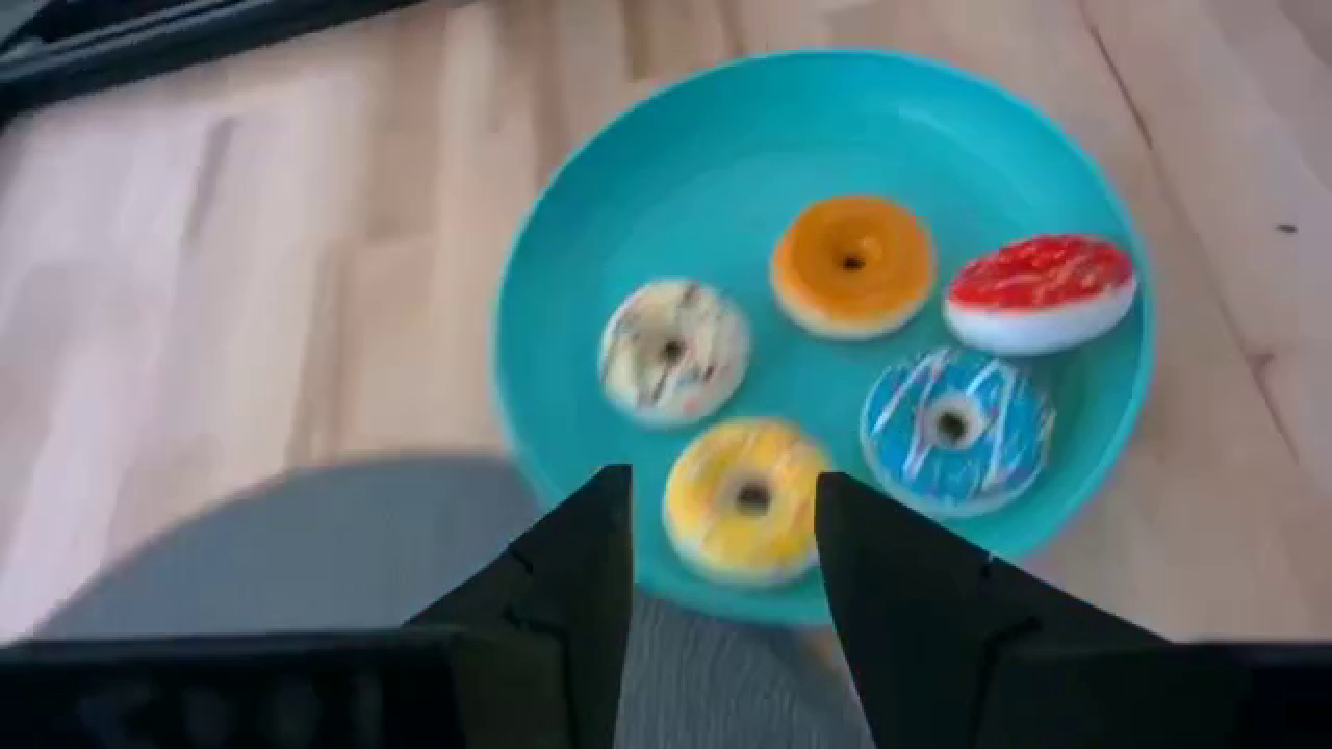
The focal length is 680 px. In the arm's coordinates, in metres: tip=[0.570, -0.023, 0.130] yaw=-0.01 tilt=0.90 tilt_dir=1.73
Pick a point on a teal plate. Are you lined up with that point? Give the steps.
Teal plate: at (546, 248)
Where the gripper would land if lowered straight down: (776, 606)
Error right in the picture ≈ -0.073 m
Error up in the picture ≈ 0.127 m
Picture right, in the arm's axes = (cos(yaw), sin(yaw)) = (cos(-0.01), sin(-0.01)) = (1.000, -0.010)
Picture up, in the arm's axes = (-sin(yaw), cos(yaw)) = (0.010, 1.000)
Move = error right × picture right + error up × picture up = -0.073 × (1.000, -0.010) + 0.127 × (0.010, 1.000) = (-0.072, 0.128) m
Target = tip + move = (0.570, -0.023) + (-0.072, 0.128) = (0.498, 0.105) m
Distance to move = √((-0.072)² + 0.128²) = 0.147 m
Lined up (within 0.02 m)? 0.147 ≥ 0.02, so no
